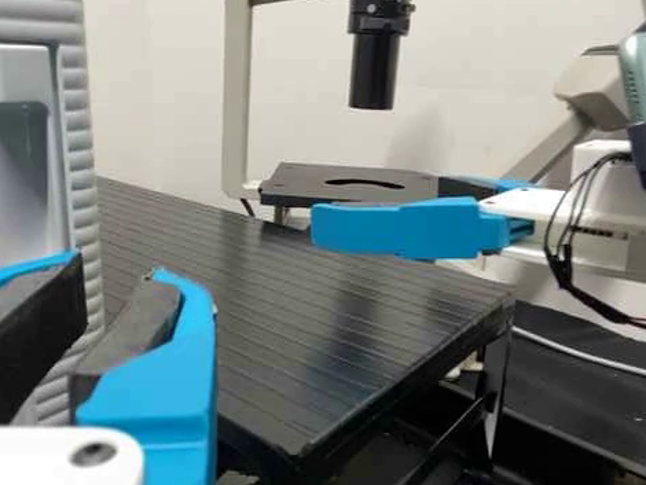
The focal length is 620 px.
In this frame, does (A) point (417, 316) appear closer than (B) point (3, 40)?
No

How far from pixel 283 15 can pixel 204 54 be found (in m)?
0.163

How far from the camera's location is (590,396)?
61.5 centimetres

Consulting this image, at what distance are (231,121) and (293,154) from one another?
46.7cm

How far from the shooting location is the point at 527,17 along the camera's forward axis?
83.2cm

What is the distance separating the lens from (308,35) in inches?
39.69

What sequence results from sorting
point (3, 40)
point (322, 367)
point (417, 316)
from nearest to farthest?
point (3, 40), point (322, 367), point (417, 316)

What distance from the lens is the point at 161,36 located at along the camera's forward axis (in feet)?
3.690

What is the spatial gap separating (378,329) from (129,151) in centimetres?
89.2

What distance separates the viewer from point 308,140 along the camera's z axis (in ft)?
3.479

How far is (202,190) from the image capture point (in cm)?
116.9

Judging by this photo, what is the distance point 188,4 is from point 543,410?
34.17 inches

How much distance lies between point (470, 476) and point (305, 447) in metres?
0.300

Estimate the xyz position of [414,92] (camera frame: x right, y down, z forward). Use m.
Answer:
(0.137, -0.226, 0.939)

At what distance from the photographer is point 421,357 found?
359 millimetres

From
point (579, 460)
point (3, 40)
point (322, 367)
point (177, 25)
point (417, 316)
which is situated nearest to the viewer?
point (3, 40)

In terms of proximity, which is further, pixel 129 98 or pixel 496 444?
pixel 129 98

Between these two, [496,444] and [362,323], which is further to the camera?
[496,444]

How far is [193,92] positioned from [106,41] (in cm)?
17.1

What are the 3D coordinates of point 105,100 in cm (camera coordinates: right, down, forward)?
(-39.1, -25.4, 108.4)

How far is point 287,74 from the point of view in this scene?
1.050m

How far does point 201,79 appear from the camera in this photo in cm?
109.7

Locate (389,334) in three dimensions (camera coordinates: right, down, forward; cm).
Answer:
(4.1, 5.6, 38.4)
